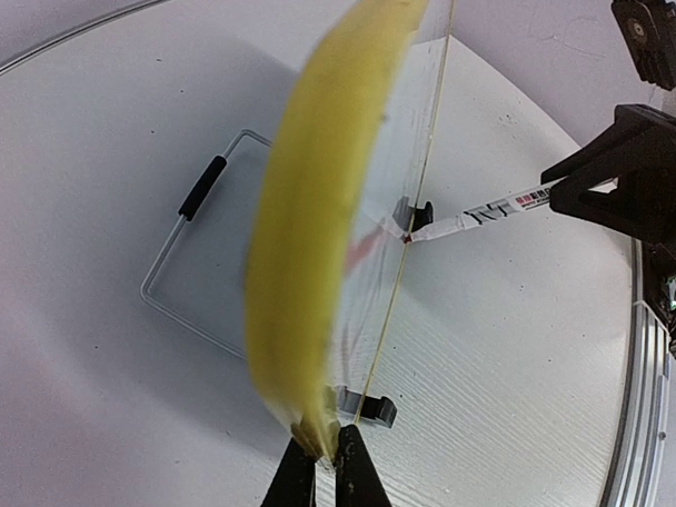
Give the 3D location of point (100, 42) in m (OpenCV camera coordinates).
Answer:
(-0.238, -0.211, 0.287)

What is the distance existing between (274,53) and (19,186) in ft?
0.914

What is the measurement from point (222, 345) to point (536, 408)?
10.03 inches

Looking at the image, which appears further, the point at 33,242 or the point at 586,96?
the point at 586,96

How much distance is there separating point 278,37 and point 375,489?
0.434 m

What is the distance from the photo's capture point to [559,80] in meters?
0.535

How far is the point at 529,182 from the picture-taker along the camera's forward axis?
419 mm

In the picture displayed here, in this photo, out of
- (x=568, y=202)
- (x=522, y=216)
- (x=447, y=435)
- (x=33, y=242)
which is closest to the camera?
(x=568, y=202)

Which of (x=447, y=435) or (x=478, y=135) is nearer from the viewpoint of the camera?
(x=447, y=435)

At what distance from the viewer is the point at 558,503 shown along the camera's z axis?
9.34 inches

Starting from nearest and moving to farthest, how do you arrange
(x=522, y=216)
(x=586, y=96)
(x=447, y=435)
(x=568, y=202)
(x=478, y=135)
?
1. (x=568, y=202)
2. (x=447, y=435)
3. (x=522, y=216)
4. (x=478, y=135)
5. (x=586, y=96)

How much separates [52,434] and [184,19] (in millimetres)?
410

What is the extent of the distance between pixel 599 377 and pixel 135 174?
469 millimetres

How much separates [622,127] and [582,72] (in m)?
0.486

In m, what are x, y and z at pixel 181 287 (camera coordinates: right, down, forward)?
(-0.097, 0.021, 0.220)

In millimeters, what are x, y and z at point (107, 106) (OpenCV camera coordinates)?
(-192, -122, 258)

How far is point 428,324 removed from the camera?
272 mm

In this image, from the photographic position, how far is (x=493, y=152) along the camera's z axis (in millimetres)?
416

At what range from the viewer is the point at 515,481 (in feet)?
0.771

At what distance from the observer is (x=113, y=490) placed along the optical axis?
0.498 feet

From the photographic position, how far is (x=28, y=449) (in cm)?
14.1

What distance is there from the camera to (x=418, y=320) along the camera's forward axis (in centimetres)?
27.0
